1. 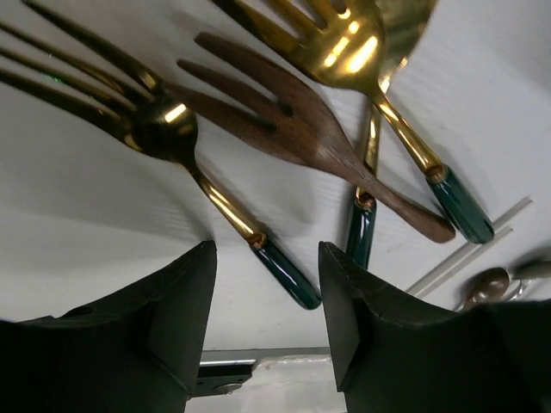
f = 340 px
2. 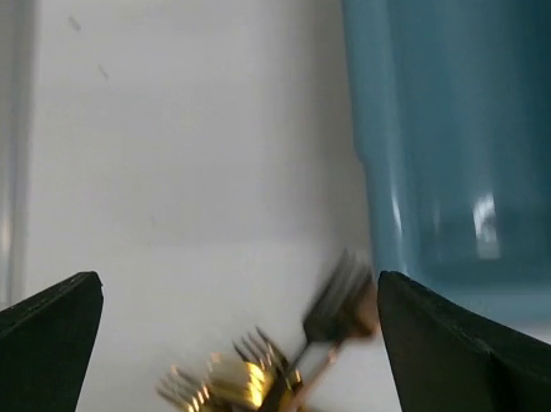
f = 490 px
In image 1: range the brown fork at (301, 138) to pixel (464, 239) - 5.6 inches
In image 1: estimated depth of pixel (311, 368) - 14.1 inches
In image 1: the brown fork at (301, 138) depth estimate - 4.1 inches
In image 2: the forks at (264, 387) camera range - 12.1 inches
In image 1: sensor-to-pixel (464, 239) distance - 7.7 inches
